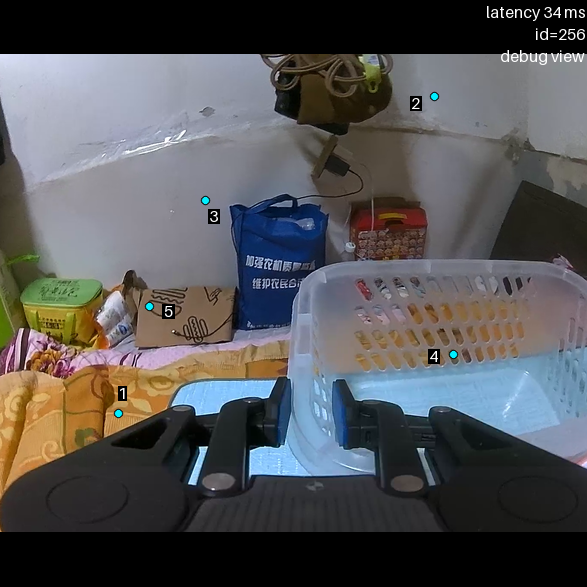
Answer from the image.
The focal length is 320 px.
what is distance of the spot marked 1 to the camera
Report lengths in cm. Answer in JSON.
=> {"estimate_cm": 59.1}
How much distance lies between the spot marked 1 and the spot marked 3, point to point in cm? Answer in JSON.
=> {"estimate_cm": 60.5}
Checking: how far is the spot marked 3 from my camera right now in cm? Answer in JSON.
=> {"estimate_cm": 86.4}
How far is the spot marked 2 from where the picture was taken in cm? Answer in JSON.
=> {"estimate_cm": 82.4}
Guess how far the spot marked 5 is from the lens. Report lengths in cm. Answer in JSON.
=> {"estimate_cm": 91.5}
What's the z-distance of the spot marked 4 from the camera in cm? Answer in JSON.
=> {"estimate_cm": 28.2}
